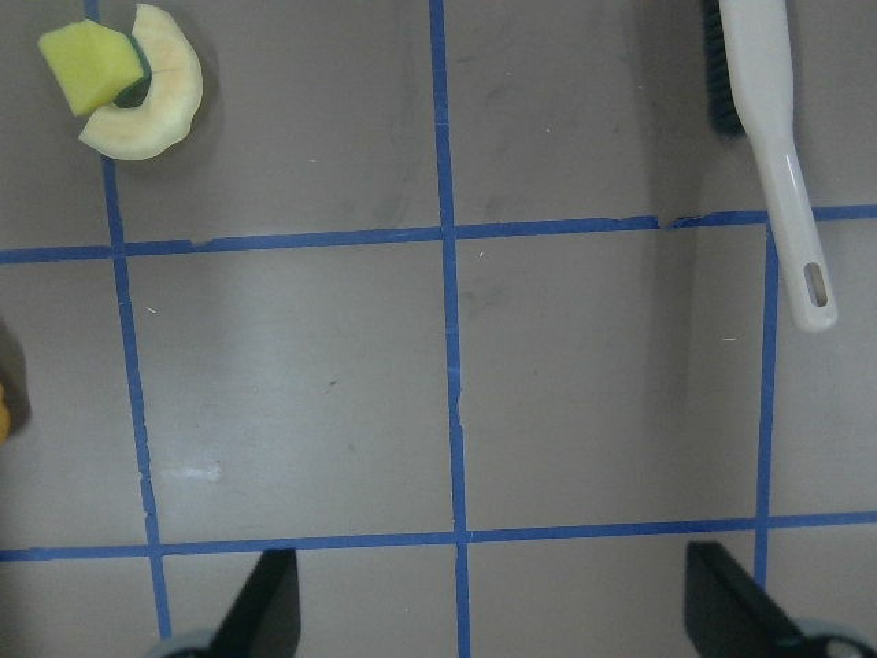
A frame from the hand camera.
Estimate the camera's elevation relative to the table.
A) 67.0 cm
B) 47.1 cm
B)
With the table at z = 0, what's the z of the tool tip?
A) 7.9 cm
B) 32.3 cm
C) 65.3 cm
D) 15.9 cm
B)
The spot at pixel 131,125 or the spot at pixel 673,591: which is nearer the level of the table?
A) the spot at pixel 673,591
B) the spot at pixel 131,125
A)
